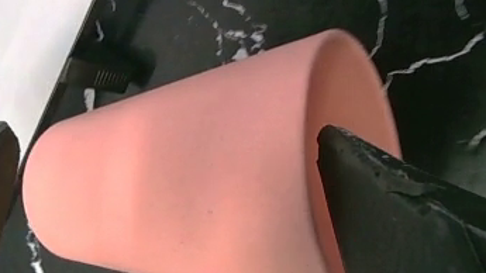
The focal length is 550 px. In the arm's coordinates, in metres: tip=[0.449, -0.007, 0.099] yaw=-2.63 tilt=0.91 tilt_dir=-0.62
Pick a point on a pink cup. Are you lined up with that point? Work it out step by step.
Pink cup: pixel (202, 196)
Going straight down, the gripper lands at: (193, 129)
Offset right in the picture: about 0.006 m
Offset up in the picture: about -0.018 m
Picture right, in the arm's axes = (cos(yaw), sin(yaw)) = (cos(-2.63), sin(-2.63)) = (-0.872, -0.490)
Picture up, in the arm's axes = (-sin(yaw), cos(yaw)) = (0.490, -0.872)
Move = offset right * picture right + offset up * picture up = 0.006 * (-0.872, -0.490) + (-0.018) * (0.490, -0.872) = (-0.014, 0.013) m
Goal = tip + move = (0.449, -0.007) + (-0.014, 0.013) = (0.435, 0.006) m
Length of the move = sqrt((-0.014)^2 + 0.013^2) = 0.019 m
Lined up (within 0.02 m)? 0.019 < 0.02, so yes
